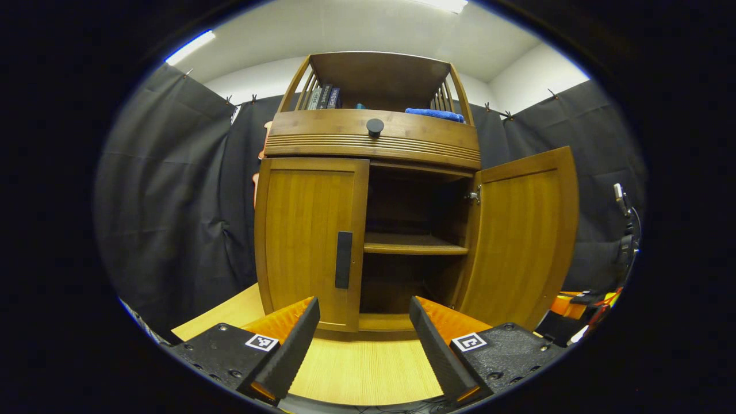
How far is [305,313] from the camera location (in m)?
0.112

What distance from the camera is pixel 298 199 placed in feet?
1.319

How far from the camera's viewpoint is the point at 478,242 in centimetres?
37.4

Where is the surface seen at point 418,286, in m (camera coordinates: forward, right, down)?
(0.769, 0.244, 0.404)

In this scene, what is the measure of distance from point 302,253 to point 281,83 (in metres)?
1.457

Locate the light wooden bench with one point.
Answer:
(356, 368)

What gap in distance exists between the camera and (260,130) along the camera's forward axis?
0.947 metres

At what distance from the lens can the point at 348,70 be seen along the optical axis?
0.576 m

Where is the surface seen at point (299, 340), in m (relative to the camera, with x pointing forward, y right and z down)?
(0.084, -0.042, 0.094)

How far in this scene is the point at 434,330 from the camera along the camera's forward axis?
0.086 meters

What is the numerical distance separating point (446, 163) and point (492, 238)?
222 millimetres

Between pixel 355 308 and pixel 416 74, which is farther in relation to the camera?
pixel 416 74

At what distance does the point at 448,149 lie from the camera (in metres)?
0.397

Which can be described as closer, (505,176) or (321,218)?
(505,176)

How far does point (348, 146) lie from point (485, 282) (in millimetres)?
474

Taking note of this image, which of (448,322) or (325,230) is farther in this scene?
(325,230)

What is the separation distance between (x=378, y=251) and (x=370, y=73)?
0.807m

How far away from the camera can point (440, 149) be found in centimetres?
39.8
